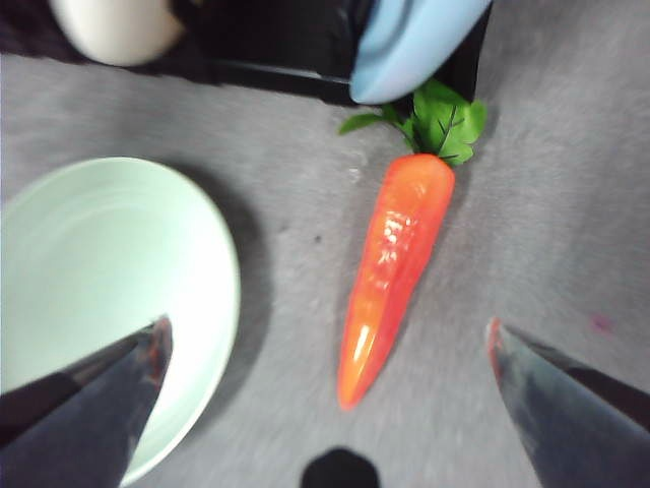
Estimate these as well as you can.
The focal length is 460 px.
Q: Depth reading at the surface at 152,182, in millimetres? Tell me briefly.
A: 298 mm from the camera.
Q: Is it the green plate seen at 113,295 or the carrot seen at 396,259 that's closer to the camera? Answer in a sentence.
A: The carrot is closer.
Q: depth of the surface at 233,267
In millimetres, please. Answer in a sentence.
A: It's roughly 264 mm from the lens.
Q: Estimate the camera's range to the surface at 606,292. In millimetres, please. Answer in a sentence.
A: The depth is 239 mm.
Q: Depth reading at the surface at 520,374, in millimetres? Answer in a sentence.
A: I'd estimate 115 mm.
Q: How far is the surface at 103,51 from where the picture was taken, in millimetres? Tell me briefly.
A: 253 mm from the camera.
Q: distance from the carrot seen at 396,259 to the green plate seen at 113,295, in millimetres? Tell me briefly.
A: About 188 mm apart.
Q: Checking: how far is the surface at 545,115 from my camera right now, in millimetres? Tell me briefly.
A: Close to 272 mm.
